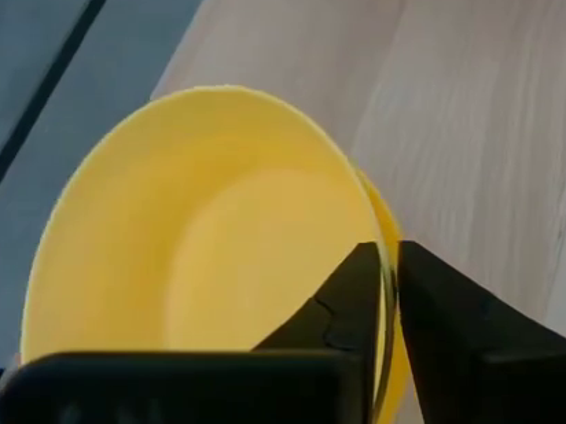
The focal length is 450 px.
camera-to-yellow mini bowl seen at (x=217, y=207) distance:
6 inches
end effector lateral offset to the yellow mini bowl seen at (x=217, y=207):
2 inches to the left
